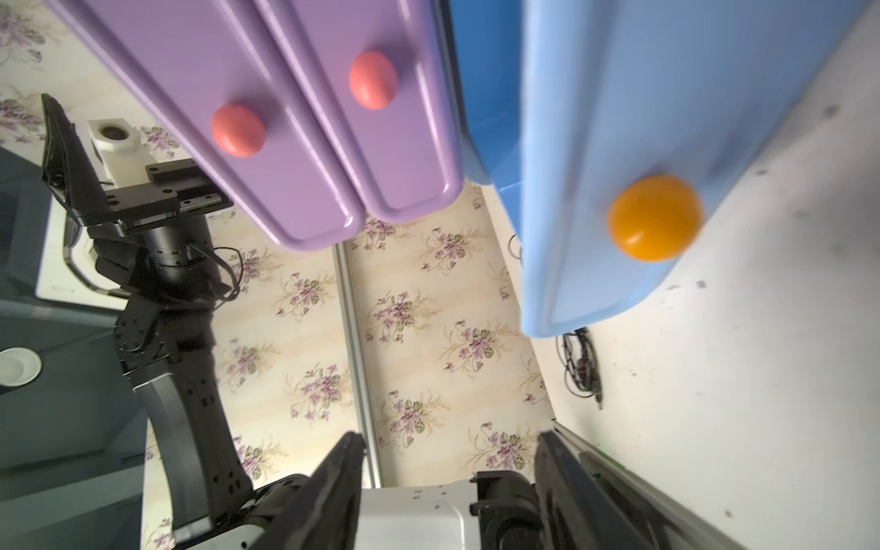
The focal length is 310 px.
To place the lilac drawer located at [194, 54] at the yellow knob located at [655, 214], the robot would have to move it horizontally to the right in the image.
The horizontal direction the yellow knob located at [655, 214] must move in the image to reach the pink knob located at [236, 124] is left.
The vertical direction in the picture that takes the pink knob located at [236, 124] to the yellow knob located at [655, 214] is down.
depth from camera, the yellow knob located at [655, 214] vs the lilac drawer located at [194, 54]: closer
Vertical direction in the photo, the lilac drawer located at [194, 54] to the yellow knob located at [655, 214]: down.
